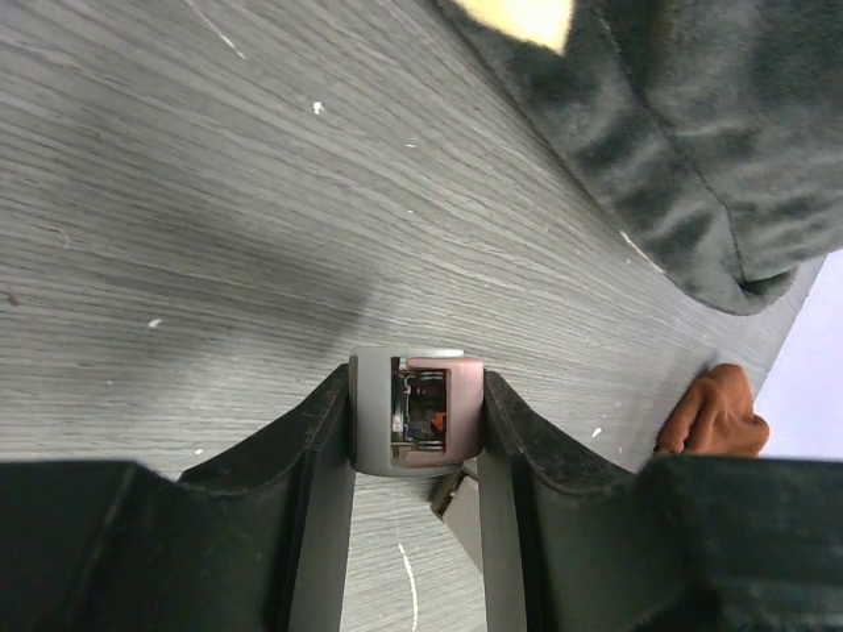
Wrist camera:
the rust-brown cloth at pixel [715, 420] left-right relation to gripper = right
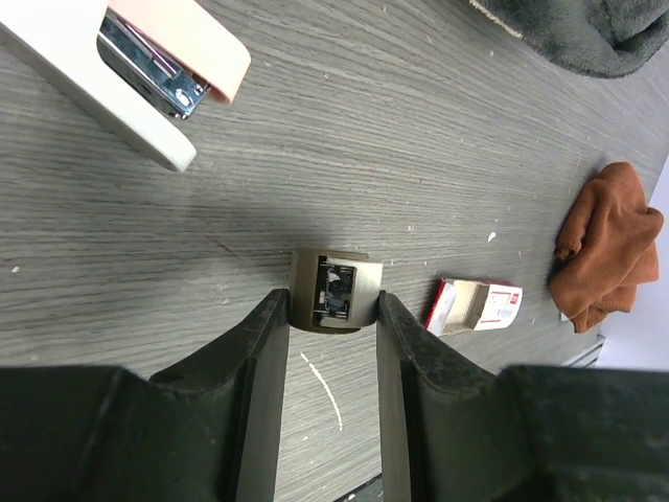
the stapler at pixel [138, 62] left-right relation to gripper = left
